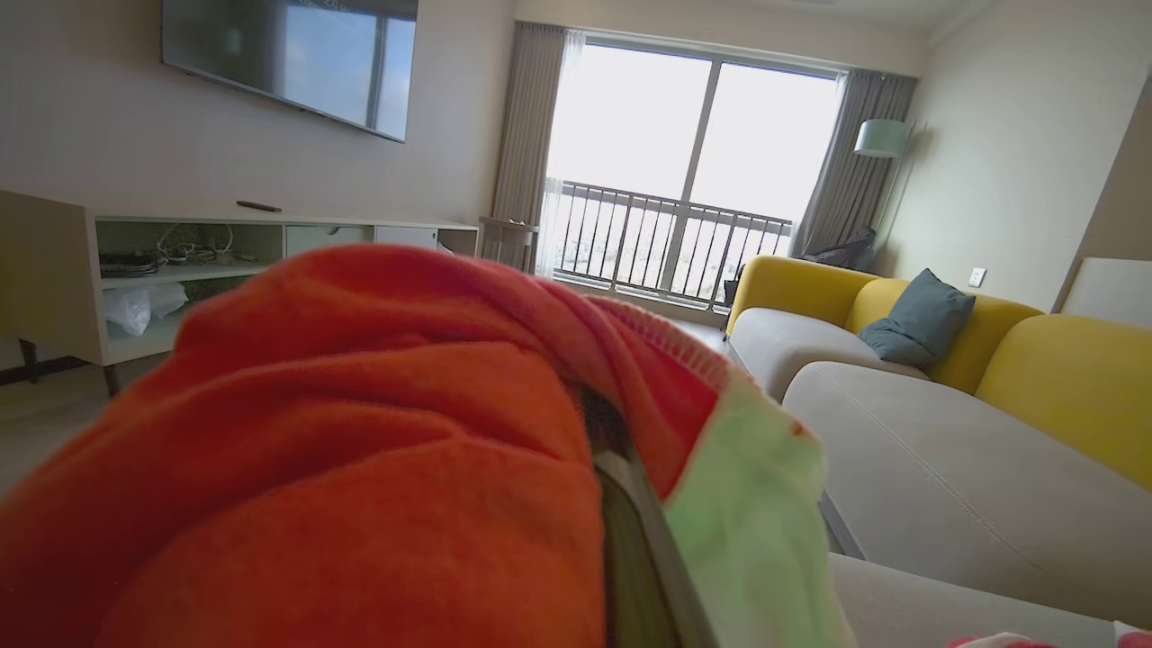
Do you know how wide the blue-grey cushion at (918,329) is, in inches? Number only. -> 13.0
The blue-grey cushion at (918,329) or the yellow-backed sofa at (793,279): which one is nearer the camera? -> blue-grey cushion
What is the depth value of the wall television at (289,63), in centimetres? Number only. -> 159.2
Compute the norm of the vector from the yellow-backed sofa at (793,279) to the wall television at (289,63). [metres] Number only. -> 2.548
